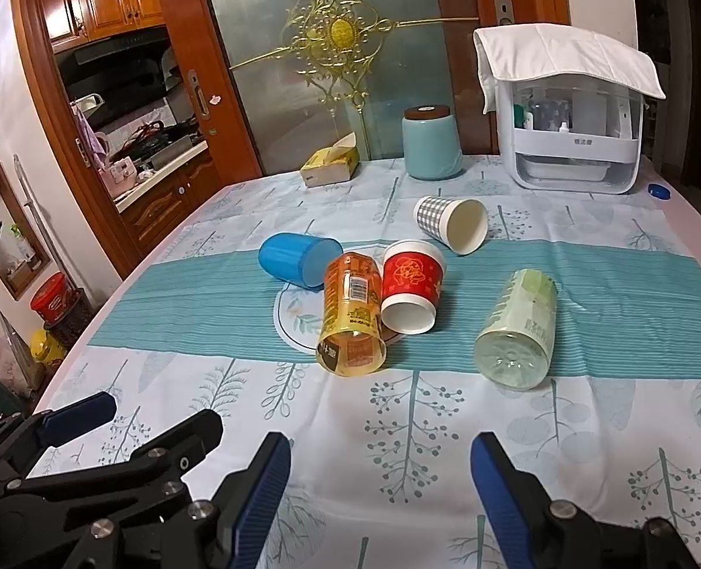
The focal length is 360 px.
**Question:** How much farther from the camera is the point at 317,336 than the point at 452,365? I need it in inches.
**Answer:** 2.9

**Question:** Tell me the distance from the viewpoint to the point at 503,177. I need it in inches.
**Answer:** 24.5

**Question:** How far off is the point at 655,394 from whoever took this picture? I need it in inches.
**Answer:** 8.9

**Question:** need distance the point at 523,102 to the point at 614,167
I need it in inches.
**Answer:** 8.1

